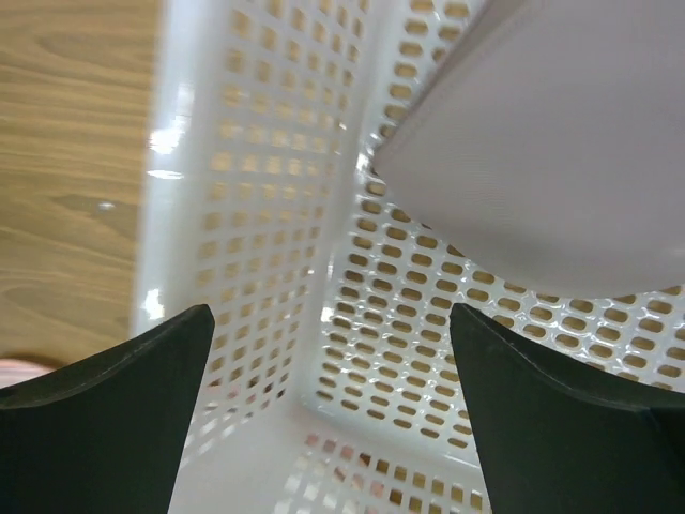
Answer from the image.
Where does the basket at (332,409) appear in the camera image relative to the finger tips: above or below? below
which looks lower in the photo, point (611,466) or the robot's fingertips point (611,466)
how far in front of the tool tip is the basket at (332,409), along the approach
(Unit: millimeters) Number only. 13
